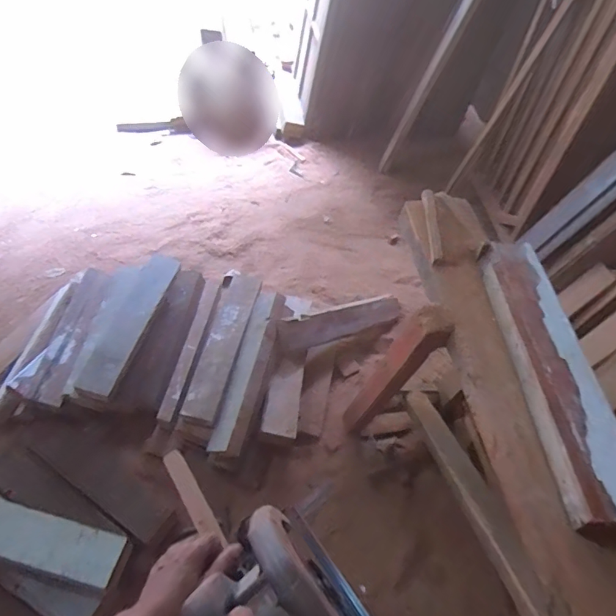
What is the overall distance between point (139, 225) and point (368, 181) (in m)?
1.096

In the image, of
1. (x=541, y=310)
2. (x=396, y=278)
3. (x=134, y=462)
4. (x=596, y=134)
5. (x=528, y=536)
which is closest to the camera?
(x=528, y=536)

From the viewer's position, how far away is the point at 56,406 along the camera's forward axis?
1.297 metres

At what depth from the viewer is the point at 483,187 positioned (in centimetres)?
206.8

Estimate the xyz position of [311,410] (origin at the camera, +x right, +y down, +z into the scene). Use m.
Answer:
(0.009, 0.324, 1.479)

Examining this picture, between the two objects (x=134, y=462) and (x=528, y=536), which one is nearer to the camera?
(x=528, y=536)

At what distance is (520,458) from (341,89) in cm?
201.1

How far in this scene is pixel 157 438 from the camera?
140.6 cm

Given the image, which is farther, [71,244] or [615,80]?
[71,244]

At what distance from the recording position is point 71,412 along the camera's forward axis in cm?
130.9

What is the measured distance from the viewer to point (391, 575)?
1289mm

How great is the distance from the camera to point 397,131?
2.185 meters

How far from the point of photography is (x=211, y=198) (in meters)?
2.137

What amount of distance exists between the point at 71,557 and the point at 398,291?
4.435ft

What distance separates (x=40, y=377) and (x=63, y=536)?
46.3cm

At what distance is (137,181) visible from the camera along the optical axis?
7.328ft

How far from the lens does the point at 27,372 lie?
133.2 cm

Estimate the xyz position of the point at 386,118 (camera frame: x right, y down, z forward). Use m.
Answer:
(0.373, -0.917, 2.224)

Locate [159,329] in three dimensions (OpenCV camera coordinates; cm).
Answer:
(-51.9, 7.1, 156.7)

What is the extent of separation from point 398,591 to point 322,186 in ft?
5.371

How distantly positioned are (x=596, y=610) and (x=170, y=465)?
0.627 meters

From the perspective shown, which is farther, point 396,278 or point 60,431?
point 396,278

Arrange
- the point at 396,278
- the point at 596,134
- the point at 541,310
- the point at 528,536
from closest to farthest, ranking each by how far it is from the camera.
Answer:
the point at 528,536
the point at 541,310
the point at 596,134
the point at 396,278
